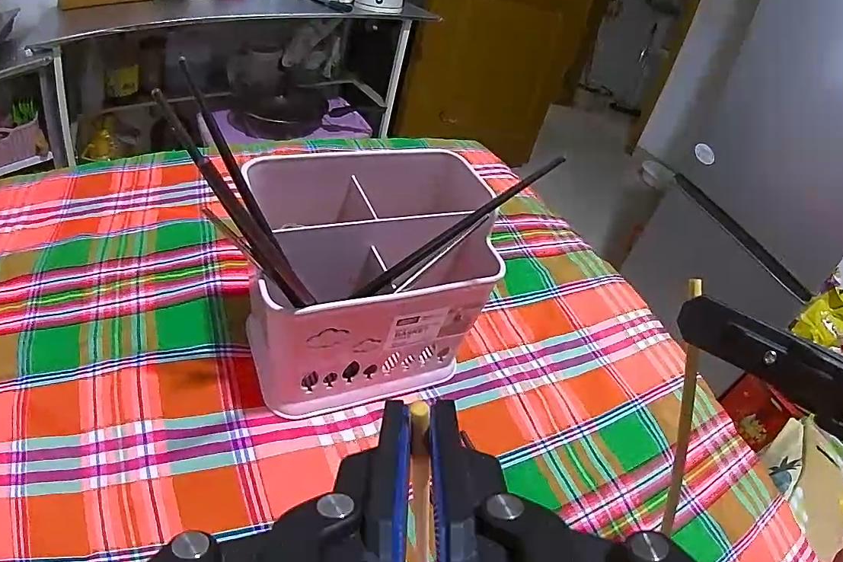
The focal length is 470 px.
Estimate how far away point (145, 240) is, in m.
0.370
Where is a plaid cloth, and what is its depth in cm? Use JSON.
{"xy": [70, 407], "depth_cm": 24.7}
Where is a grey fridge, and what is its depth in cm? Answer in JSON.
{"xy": [785, 164], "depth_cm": 80.5}
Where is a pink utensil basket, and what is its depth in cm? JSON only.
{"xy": [349, 356], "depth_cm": 28.1}
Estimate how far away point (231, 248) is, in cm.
37.8
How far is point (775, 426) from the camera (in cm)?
104.4
